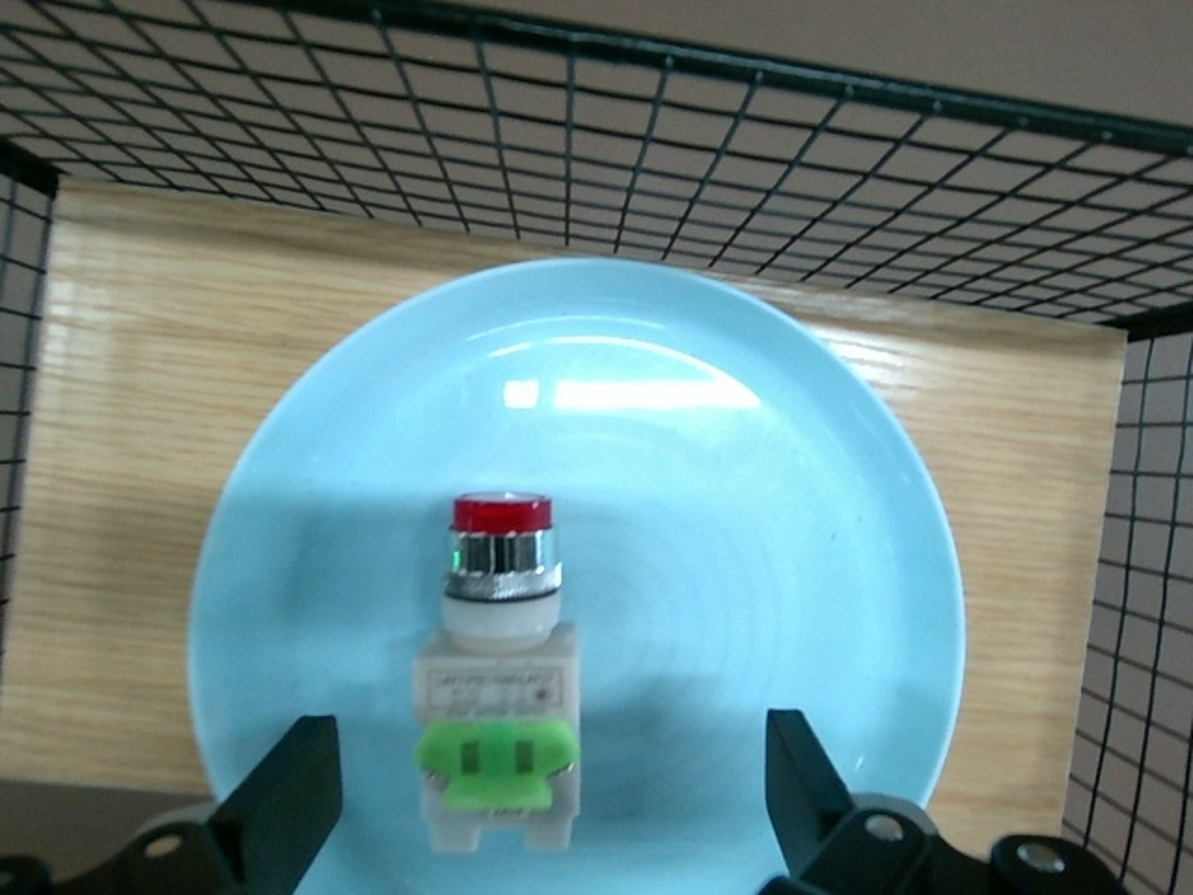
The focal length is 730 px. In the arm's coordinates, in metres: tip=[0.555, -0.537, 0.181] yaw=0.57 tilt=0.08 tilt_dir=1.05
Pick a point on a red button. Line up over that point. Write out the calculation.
Red button: pixel (498, 674)
Spot straight below the gripper: (557, 728)
Error right in the image ~ -0.012 m
Error up in the image ~ 0.014 m
Image right, in the arm's axes = (cos(yaw), sin(yaw)) = (cos(0.57), sin(0.57)) = (0.842, 0.540)
Image up, in the arm's axes = (-sin(yaw), cos(yaw)) = (-0.540, 0.842)
Move = error right * image right + error up * image up = -0.012 * (0.842, 0.540) + 0.014 * (-0.540, 0.842) = (-0.018, 0.005) m
New position = tip + move = (0.555, -0.537) + (-0.018, 0.005) = (0.537, -0.532) m
Distance to move = sqrt((-0.018)**2 + 0.005**2) = 0.019 m
Lined up before moving (within 0.02 m)? 0.019 < 0.02, so yes
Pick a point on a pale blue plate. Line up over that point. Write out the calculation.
Pale blue plate: pixel (785, 543)
Spot straight below the gripper: (557, 728)
Error right in the image ~ 0.062 m
Error up in the image ~ 0.036 m
Image right, in the arm's axes = (cos(yaw), sin(yaw)) = (cos(0.57), sin(0.57)) = (0.842, 0.540)
Image up, in the arm's axes = (-sin(yaw), cos(yaw)) = (-0.540, 0.842)
Move = error right * image right + error up * image up = 0.062 * (0.842, 0.540) + 0.036 * (-0.540, 0.842) = (0.033, 0.064) m
New position = tip + move = (0.555, -0.537) + (0.033, 0.064) = (0.588, -0.473) m
Distance to move = sqrt(0.033**2 + 0.064**2) = 0.072 m
Lined up before moving (within 0.02 m)? 0.072 >= 0.02, so no
